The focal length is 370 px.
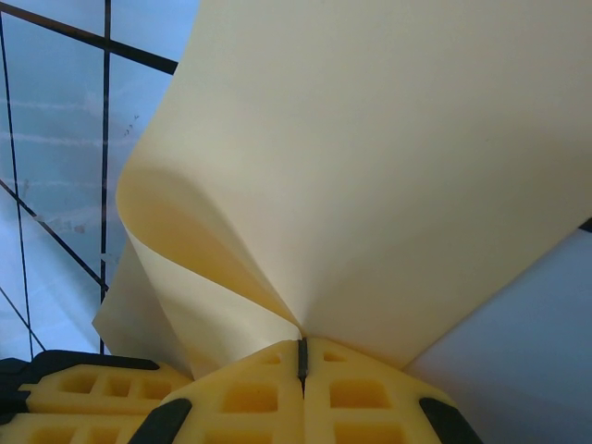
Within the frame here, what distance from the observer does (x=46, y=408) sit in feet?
0.333

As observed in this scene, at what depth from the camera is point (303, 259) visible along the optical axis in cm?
8.9

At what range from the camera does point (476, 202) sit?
0.205ft

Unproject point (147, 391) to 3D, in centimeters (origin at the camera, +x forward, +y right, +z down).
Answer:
(11.9, -4.9, 5.5)

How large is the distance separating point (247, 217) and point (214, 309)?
0.119ft

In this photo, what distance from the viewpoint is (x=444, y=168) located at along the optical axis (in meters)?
0.065

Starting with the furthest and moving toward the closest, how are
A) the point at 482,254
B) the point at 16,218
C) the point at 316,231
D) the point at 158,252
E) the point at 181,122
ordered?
the point at 16,218, the point at 158,252, the point at 181,122, the point at 316,231, the point at 482,254

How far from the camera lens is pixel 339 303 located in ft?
0.280

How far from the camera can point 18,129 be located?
0.621 feet

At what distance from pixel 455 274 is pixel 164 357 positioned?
0.118m

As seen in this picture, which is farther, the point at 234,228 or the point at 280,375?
the point at 234,228

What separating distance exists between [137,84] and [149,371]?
9.7cm

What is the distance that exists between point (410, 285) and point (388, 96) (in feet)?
0.121

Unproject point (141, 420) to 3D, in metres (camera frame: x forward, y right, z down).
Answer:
(0.105, -0.045, 0.056)

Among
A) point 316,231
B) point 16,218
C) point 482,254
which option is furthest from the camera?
point 16,218

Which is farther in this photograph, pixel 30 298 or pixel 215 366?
pixel 30 298

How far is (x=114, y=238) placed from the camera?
149mm

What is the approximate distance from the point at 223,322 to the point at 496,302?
7.8 cm

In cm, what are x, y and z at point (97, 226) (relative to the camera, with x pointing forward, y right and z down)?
(15.6, -8.5, 0.0)

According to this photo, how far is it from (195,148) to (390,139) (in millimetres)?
58

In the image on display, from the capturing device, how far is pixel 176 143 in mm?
109

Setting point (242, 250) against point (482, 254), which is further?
point (242, 250)

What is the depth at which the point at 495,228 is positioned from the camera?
6.2cm
